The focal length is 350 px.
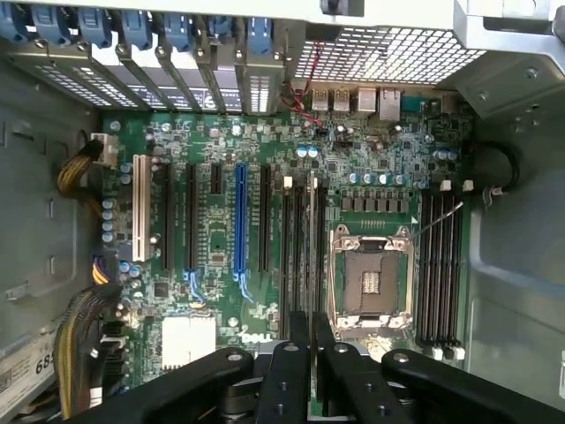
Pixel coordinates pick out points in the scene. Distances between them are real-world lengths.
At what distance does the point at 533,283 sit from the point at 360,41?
20.4 centimetres

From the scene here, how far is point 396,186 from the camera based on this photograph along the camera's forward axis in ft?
1.006

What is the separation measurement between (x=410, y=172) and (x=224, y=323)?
0.691 ft

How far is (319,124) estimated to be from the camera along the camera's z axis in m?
0.281

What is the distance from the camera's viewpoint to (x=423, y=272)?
309 mm

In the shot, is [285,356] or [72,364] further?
[72,364]

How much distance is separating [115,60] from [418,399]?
210mm

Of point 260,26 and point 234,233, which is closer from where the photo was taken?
point 260,26

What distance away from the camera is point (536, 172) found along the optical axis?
24.2 centimetres

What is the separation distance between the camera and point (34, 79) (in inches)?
8.26

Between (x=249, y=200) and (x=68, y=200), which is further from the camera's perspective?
(x=249, y=200)

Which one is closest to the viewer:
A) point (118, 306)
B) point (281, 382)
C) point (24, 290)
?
point (281, 382)

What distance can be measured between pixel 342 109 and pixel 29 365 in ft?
0.927

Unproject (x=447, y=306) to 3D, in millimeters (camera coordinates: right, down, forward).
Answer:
(150, 83, 313)

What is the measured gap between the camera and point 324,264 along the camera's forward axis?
303mm

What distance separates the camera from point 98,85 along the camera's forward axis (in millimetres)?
223

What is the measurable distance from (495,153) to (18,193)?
337 millimetres

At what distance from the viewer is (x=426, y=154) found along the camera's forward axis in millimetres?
308

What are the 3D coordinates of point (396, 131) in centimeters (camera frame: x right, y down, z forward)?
(9.8, -7.2, 29.5)

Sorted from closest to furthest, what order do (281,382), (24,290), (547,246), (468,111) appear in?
(281,382)
(24,290)
(547,246)
(468,111)

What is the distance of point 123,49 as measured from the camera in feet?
0.591

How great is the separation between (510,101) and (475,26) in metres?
0.080

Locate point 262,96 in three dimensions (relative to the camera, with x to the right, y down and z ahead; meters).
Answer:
(-0.013, -0.083, 0.241)
